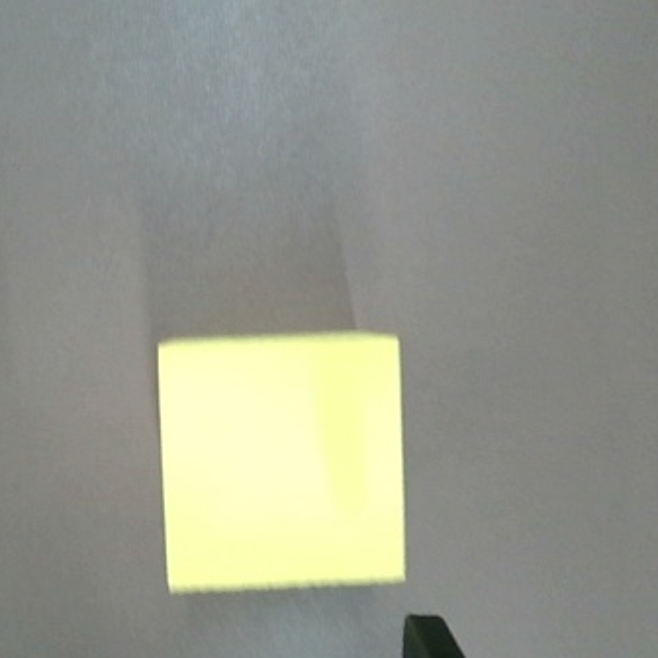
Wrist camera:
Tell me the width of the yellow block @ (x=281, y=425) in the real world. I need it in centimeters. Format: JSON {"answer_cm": 6.1}
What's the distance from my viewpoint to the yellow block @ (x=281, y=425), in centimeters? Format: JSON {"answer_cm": 19.5}
